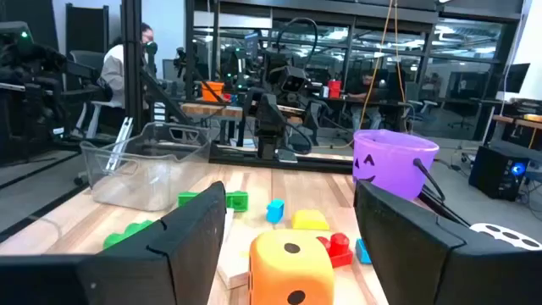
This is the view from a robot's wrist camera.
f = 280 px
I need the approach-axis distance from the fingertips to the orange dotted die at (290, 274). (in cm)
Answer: 10.3 centimeters.
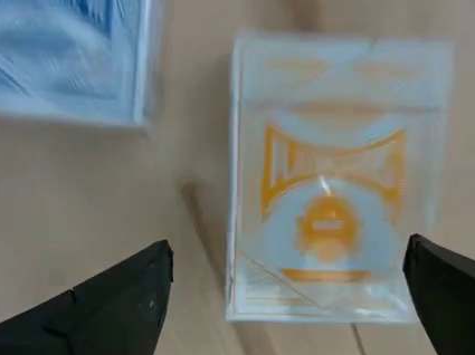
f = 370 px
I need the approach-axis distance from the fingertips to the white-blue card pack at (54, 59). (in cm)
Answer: 2.1 centimeters.
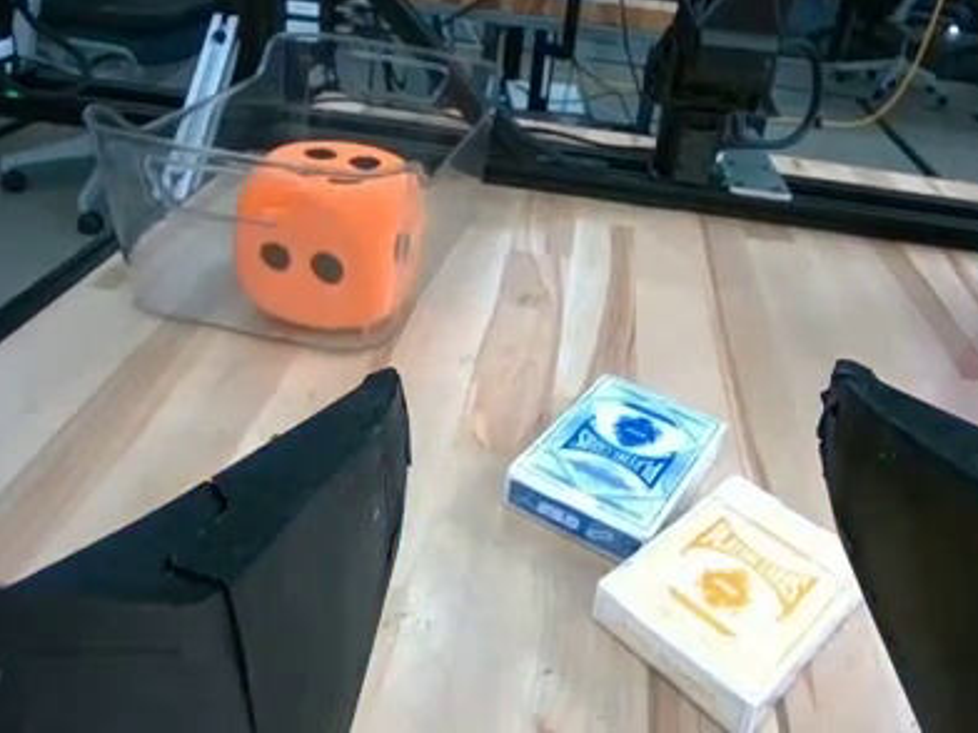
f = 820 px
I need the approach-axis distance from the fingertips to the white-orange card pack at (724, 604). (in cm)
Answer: 13.2 centimeters.
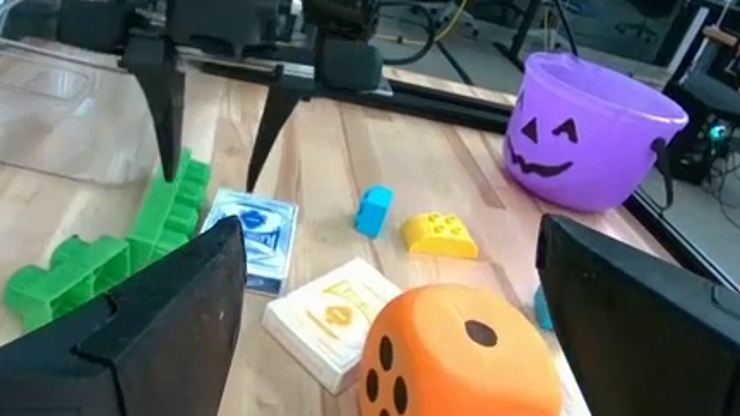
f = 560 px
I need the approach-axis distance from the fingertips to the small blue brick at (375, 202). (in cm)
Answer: 32.7 centimeters.
